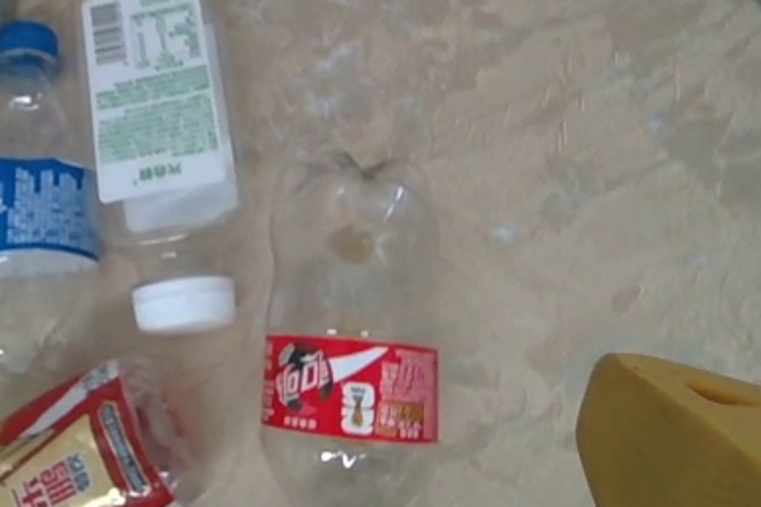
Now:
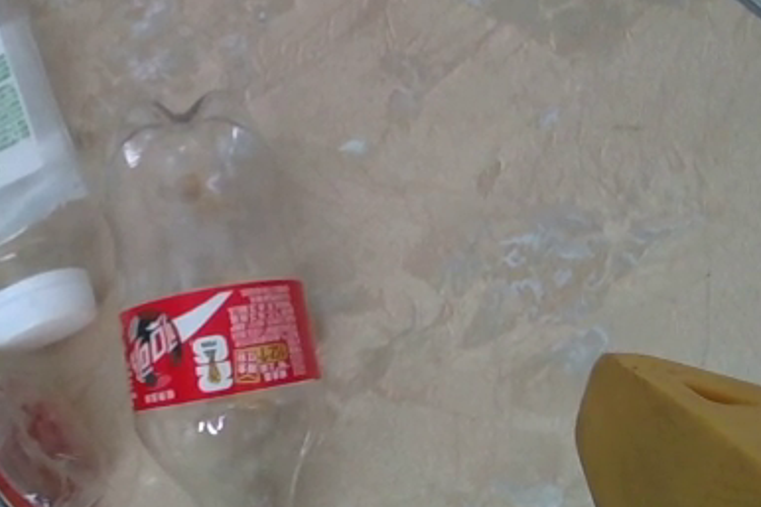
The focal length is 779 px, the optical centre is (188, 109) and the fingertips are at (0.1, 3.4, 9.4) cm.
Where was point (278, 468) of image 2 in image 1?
out of view
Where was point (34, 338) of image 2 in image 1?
[178, 330]
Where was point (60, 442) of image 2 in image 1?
[178, 427]
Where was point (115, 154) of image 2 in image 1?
[294, 189]
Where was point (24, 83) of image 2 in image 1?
[219, 97]
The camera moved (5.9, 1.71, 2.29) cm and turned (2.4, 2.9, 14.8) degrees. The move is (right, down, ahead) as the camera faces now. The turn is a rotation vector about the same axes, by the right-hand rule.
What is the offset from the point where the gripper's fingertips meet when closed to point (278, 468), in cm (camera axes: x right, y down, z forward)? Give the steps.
In image 1: out of view, so can't triangulate
Estimated depth ≈ 23.2 cm
Right of the camera = (x − centre x) × depth ÷ focal length = (278 − 188) × 23.2 ÷ 779 = 2.7 cm
Down from the camera = (y − centre y) × depth ÷ focal length = (468 − 109) × 23.2 ÷ 779 = 10.7 cm
Offset = (right, down, depth) − fingertips = (2.7, 10.7, 23.2) − (0.1, 3.4, 9.4) = (2.6, 7.3, 13.8) cm
If I closed now, would that point be between the fingertips? no
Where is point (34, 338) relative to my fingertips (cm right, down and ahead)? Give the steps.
In image 1: (178, 330)
Lens distortion: small
Corrected for the turn = (178, 330) rotated by (-2.4, -2.9, -14.8) degrees = (200, 366)
Disparity in x = 200 − 34 = 166 px
Pixels from centre = 200 − 188 = 12 px
Depth = (focal length × move right − pixels from centre × move ahead) ÷ disparity = (779 × 5.9 − 12 × 2.29) ÷ 166 = (4596.1 − 27.48) ÷ 166 = 4568.62 ÷ 166 = 27.5 cm
Right of the camera = (x − centre x) × depth ÷ focal length = (34 − 188) × 27.5 ÷ 779 = -5.4 cm
Down from the camera = (y − centre y) × depth ÷ focal length = (338 − 109) × 27.5 ÷ 779 = 8.1 cm
Offset = (right, down, depth) − fingertips = (-5.4, 8.1, 27.5) − (0.1, 3.4, 9.4) = (-5.5, 4.7, 18.1) cm
If I closed now, would that point be between the fingertips? no
